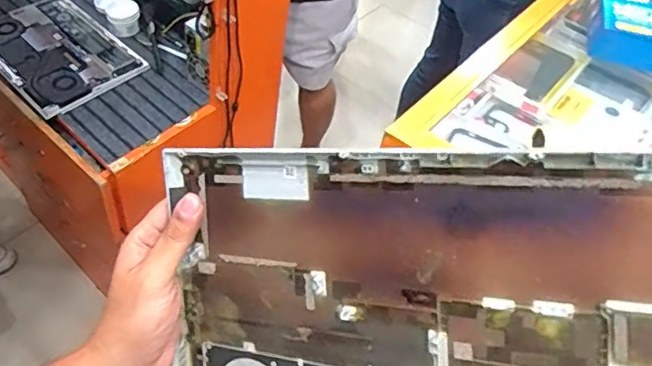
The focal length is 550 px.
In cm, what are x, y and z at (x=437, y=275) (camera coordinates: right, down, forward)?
(6.2, 5.2, 33.3)

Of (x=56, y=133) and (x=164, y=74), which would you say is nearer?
(x=56, y=133)

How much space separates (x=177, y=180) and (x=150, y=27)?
100.3 cm

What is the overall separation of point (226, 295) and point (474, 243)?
169mm

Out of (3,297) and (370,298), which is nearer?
(370,298)

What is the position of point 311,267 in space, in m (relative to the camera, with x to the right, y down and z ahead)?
(-0.011, 0.054, 0.358)

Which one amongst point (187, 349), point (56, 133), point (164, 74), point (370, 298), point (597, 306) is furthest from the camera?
point (164, 74)

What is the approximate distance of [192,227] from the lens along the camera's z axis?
370 mm

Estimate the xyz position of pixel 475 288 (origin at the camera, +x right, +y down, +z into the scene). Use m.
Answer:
(0.080, 0.058, 0.327)

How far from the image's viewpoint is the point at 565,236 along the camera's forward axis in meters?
0.308

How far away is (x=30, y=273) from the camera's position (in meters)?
1.650

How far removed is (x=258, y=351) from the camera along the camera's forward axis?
38.4cm

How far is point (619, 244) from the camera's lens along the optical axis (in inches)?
11.82

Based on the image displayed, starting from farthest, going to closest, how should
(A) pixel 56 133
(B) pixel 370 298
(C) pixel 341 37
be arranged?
(C) pixel 341 37
(A) pixel 56 133
(B) pixel 370 298

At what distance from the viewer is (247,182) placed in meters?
0.360

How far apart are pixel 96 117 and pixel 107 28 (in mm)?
318

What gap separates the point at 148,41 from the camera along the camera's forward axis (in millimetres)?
1247

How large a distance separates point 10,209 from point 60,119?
91.8cm

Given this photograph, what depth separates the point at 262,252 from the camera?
368 mm

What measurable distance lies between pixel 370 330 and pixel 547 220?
0.121m

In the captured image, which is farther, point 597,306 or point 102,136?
point 102,136

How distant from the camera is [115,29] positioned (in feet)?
4.113

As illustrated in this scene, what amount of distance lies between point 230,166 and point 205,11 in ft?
2.242
